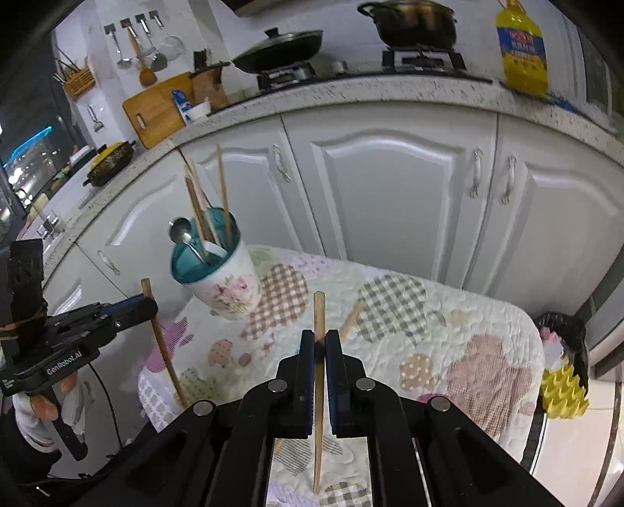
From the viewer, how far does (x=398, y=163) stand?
0.43m

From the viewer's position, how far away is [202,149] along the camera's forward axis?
24.56 inches

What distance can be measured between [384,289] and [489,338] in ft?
0.56

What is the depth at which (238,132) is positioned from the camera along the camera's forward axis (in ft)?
1.72

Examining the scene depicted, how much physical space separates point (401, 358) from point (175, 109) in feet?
4.10

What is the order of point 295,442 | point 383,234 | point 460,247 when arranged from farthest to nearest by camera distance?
1. point 383,234
2. point 460,247
3. point 295,442

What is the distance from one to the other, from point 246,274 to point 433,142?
0.41 m

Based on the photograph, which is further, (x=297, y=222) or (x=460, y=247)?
(x=297, y=222)

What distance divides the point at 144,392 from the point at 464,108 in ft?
2.45

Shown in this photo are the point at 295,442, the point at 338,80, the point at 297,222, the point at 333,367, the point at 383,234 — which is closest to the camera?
the point at 333,367

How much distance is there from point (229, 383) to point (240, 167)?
58.3 cm

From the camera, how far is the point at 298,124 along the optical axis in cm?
45.3

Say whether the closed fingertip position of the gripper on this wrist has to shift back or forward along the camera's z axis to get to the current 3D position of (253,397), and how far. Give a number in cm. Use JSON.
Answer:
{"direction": "back", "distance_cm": 5.7}

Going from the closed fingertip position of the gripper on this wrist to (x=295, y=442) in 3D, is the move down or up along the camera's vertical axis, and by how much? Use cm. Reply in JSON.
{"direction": "down", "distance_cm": 15.6}

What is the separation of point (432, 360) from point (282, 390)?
0.809ft

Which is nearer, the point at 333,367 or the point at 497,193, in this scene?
the point at 333,367

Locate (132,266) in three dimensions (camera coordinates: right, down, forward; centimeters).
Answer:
(-59.6, -3.3, 62.1)

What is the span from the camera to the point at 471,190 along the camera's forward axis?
0.39 meters

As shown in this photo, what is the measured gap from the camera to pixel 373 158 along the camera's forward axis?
44.8 cm

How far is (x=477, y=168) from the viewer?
343mm

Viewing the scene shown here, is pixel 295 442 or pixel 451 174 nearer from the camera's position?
pixel 295 442

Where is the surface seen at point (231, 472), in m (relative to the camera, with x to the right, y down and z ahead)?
(-0.021, 0.048, 0.042)

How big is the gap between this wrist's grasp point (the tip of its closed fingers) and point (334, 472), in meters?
0.19

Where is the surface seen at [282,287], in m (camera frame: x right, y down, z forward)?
(-0.053, 0.017, 0.394)

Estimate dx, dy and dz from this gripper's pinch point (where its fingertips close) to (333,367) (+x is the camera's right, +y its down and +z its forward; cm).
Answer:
(0.6, -0.1, -4.0)

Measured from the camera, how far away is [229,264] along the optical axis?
0.30 meters

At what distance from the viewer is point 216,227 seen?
1.188 feet
